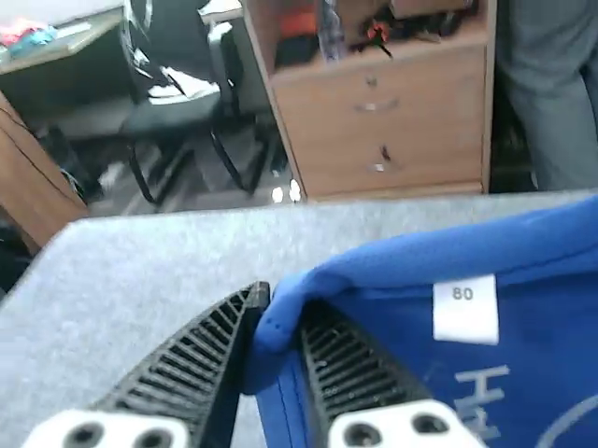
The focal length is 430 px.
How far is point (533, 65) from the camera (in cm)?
96.9
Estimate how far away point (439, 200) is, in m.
0.401
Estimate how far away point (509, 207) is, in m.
0.373
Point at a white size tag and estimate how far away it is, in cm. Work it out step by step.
Position in the image: (464, 309)
Edges: (433, 309), (497, 309)
Span in the image = 497 - 433 = 64 px
Real span: about 1.6 cm
Depth = focal length * real span / span in the image = 430 * 1.6 / 64 = 10.8 cm
